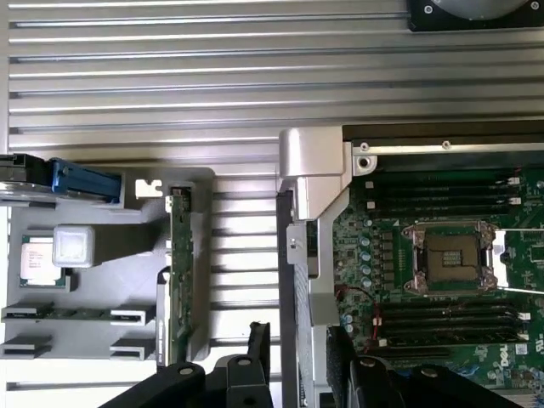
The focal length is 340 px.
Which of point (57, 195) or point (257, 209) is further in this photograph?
point (257, 209)

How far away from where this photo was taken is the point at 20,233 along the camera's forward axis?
358 millimetres

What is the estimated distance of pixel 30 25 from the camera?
381 millimetres

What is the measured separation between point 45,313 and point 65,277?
40 mm

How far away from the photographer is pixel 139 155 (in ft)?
1.22

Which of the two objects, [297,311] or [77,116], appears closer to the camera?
[297,311]

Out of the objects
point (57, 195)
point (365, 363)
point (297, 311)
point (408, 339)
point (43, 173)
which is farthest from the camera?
point (408, 339)

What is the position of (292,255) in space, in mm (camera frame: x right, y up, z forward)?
(14, -30, 212)

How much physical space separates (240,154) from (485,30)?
1.031 ft

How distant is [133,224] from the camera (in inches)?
12.09

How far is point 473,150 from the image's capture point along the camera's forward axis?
200mm

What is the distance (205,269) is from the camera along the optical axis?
360 millimetres

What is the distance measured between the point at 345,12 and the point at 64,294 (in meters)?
0.44

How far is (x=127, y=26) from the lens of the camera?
379mm

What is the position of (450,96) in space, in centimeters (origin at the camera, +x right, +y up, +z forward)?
(20.2, 12.6, 37.4)

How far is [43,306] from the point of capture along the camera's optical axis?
0.34 metres

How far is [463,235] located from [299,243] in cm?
22.6

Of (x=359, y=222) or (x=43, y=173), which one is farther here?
(x=359, y=222)

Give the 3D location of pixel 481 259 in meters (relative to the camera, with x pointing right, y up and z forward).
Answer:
(0.217, -0.053, 0.342)

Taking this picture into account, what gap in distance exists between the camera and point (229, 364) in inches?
4.19

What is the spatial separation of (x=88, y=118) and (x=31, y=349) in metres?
0.25

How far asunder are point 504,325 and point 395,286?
0.377ft

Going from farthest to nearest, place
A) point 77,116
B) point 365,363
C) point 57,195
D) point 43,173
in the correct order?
point 77,116 → point 57,195 → point 43,173 → point 365,363
